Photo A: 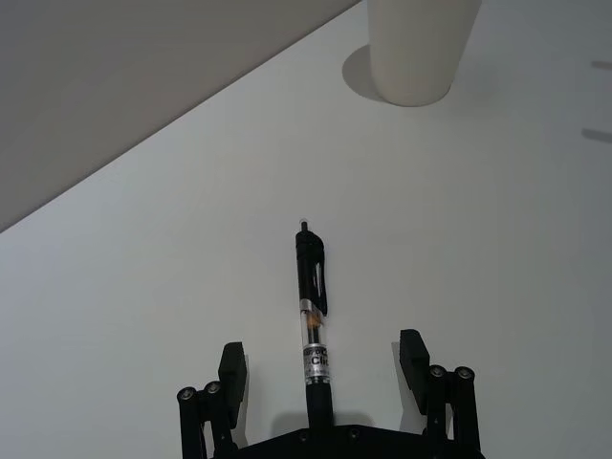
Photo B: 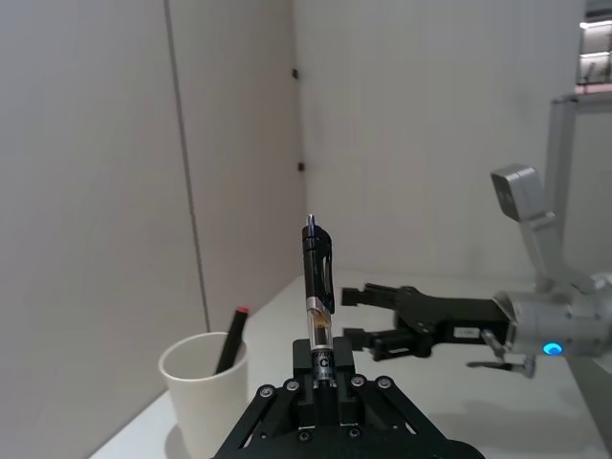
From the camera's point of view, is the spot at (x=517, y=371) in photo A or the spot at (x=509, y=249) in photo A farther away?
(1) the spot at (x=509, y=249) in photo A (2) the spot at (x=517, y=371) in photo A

1

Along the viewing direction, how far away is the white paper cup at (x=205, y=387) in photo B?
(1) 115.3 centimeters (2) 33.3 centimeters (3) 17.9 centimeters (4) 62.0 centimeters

2

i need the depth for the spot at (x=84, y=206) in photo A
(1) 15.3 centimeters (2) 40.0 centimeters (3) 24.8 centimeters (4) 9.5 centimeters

3

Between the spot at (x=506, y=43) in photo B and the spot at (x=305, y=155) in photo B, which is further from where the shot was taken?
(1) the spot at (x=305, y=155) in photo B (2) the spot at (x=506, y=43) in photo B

1

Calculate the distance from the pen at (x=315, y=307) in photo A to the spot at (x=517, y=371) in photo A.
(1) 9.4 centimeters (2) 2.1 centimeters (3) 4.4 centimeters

1

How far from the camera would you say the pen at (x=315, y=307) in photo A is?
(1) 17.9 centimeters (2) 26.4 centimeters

1

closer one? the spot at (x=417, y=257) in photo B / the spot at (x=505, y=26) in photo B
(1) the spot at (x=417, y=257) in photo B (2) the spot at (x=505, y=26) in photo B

2

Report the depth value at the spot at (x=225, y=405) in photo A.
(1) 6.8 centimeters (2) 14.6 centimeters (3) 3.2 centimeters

2

